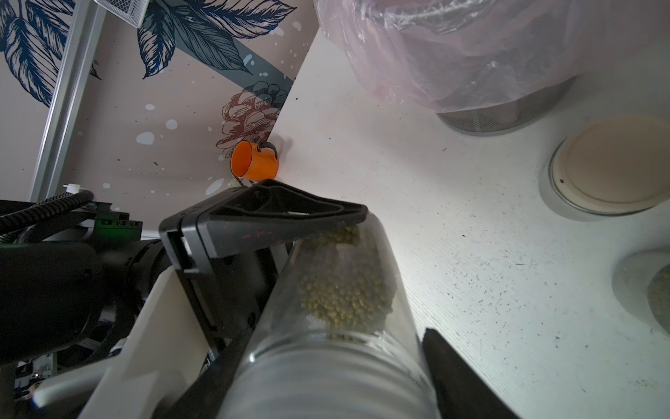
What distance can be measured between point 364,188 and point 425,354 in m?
0.394

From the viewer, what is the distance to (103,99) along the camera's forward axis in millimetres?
458

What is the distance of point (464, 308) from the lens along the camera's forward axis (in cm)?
35.0

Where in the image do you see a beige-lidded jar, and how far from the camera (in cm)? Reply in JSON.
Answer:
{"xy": [612, 166], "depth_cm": 20.1}

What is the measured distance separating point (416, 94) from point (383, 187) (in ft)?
0.785

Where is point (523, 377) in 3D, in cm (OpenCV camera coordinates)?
(24.3, 20.7, 30.5)

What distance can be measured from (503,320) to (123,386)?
39.9 cm

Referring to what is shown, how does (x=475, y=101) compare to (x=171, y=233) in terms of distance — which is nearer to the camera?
(x=171, y=233)

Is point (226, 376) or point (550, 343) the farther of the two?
point (550, 343)

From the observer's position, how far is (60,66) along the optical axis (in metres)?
0.390

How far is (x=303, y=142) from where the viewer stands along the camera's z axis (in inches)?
22.82

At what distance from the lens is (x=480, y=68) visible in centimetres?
18.9

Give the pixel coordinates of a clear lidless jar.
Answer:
(336, 344)

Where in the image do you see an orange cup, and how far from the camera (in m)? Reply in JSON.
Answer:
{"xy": [255, 164], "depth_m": 0.556}

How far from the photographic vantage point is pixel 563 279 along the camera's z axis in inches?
11.55

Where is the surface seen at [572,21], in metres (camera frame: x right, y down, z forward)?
(0.138, -0.101, 0.137)

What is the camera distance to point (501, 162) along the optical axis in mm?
343

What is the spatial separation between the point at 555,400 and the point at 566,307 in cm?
10.7

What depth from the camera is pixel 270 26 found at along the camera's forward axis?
1.892ft

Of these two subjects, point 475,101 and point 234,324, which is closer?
point 234,324
